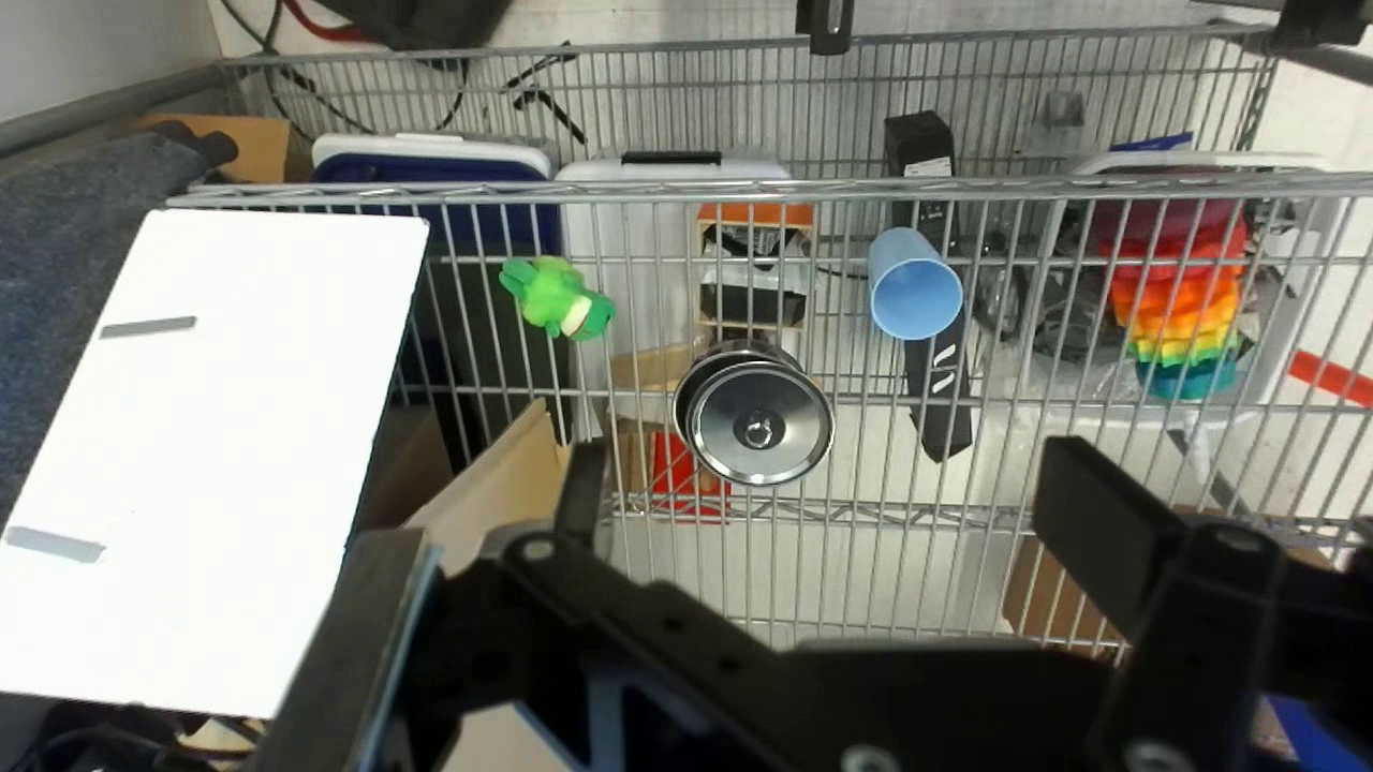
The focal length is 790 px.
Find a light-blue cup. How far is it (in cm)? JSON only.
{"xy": [913, 280], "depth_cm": 44.6}
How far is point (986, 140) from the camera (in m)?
1.09
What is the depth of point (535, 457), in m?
0.58
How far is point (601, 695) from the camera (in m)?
0.10
